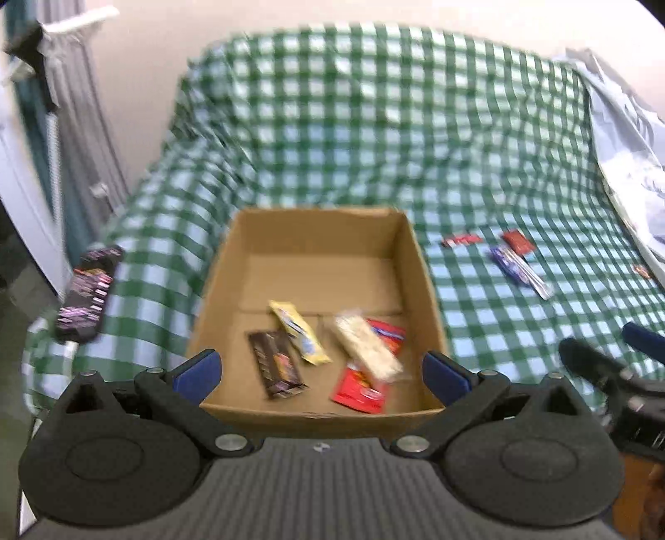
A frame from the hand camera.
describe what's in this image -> A robot's dark gripper with blue-tipped jaws faces an open box of packaged snacks on a checkered cloth, with more wrapped items scattered around it.
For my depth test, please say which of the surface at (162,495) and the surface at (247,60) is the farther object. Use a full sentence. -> Comparing the surface at (162,495) with the surface at (247,60), the object at greater depth is the surface at (247,60).
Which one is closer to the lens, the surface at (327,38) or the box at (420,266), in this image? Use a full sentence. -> Comparing how far the surface at (327,38) and the box at (420,266) are from the camera, the nearer is the box at (420,266).
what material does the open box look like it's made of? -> Brown cardboard
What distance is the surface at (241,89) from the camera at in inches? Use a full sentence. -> Along the camera's viewing axis, the surface at (241,89) is 23.4 in out.
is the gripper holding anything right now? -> No, nothing between the jaws
